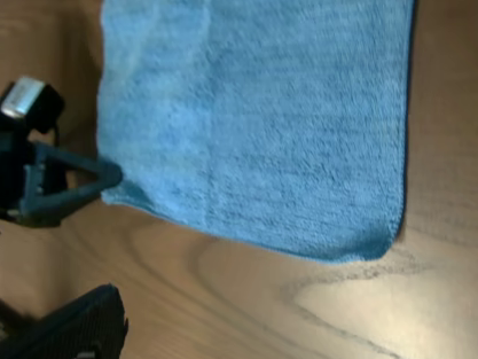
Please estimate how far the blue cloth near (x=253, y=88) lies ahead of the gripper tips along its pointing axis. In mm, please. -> Approx. 187 millimeters.
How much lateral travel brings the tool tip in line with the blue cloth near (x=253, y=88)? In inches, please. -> Left by 1.2 inches.
